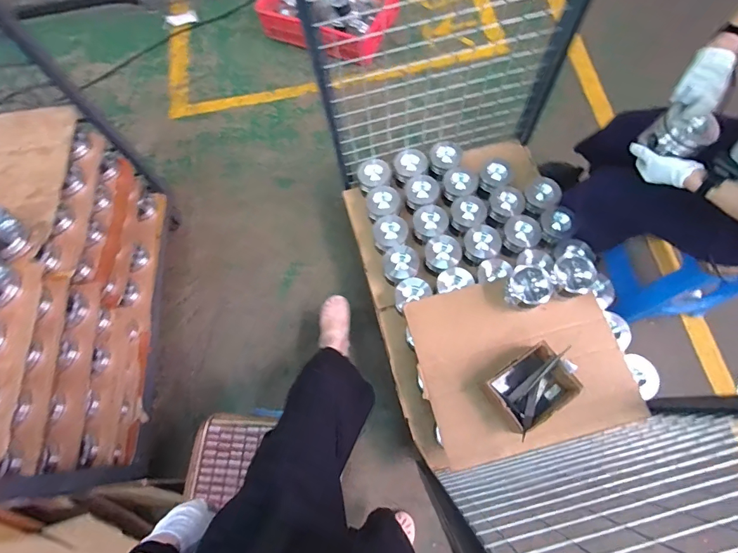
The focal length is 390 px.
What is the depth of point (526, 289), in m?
1.08
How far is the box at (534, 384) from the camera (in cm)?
102.2
